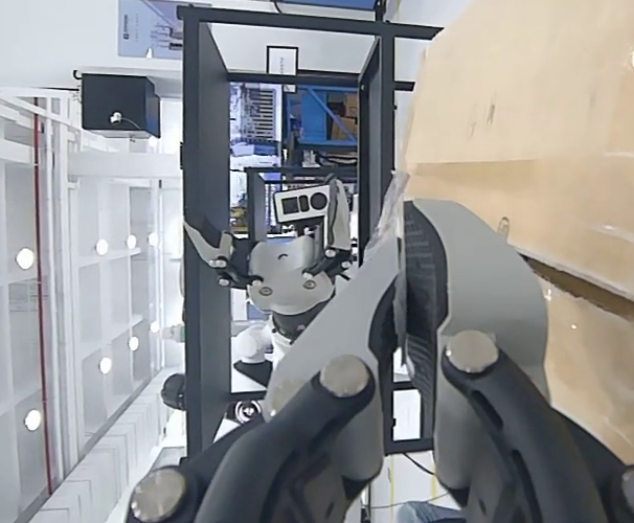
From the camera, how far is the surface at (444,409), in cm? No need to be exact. 9 cm.
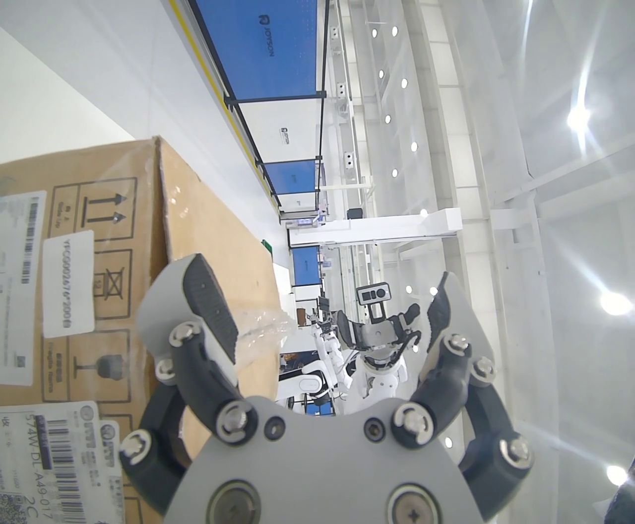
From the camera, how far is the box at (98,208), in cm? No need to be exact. 11 cm.
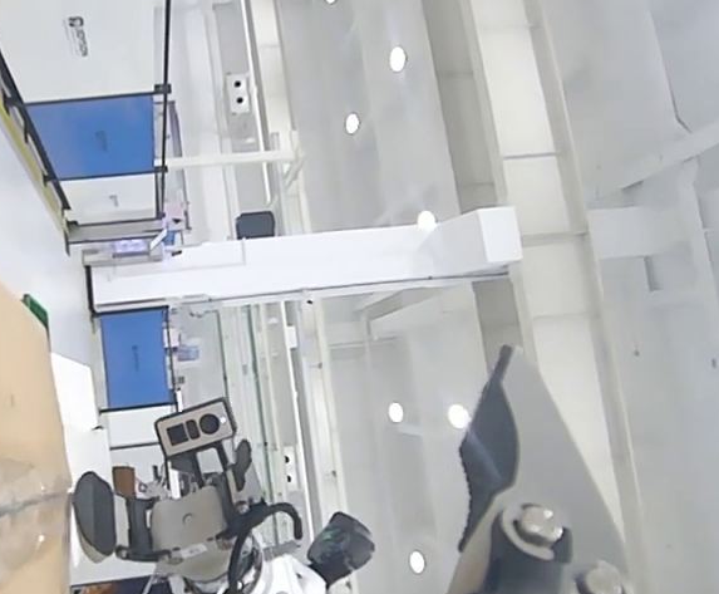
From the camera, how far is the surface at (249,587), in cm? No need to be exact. 46 cm.
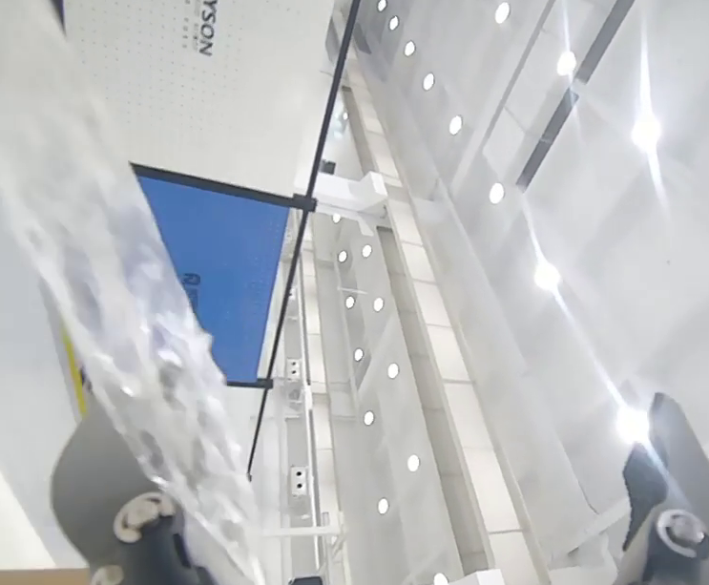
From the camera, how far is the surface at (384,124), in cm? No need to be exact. 850 cm.
